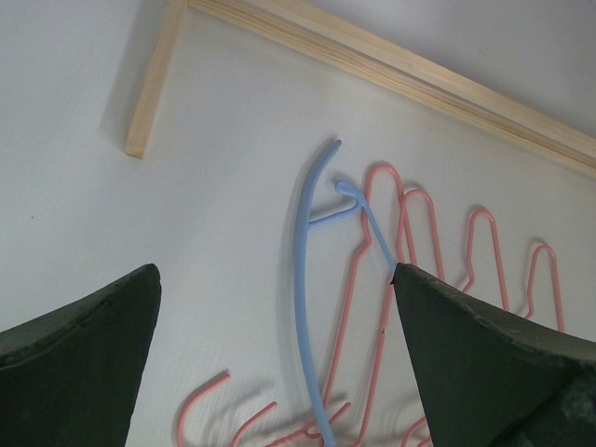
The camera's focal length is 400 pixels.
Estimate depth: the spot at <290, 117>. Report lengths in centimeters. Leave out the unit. 33.4
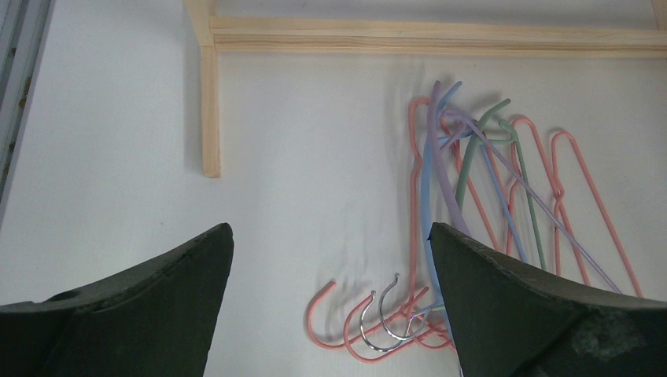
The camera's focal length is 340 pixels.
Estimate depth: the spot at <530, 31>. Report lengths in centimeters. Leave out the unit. 37.4
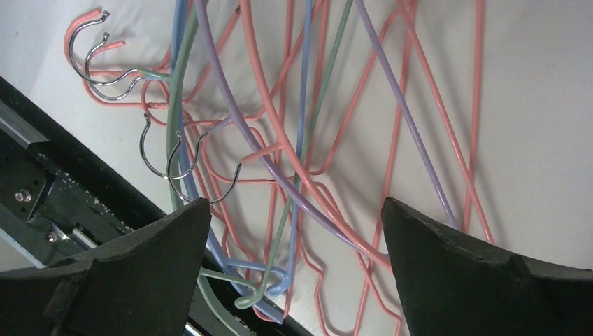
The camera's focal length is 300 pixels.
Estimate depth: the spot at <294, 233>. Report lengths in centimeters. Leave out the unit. 27.5
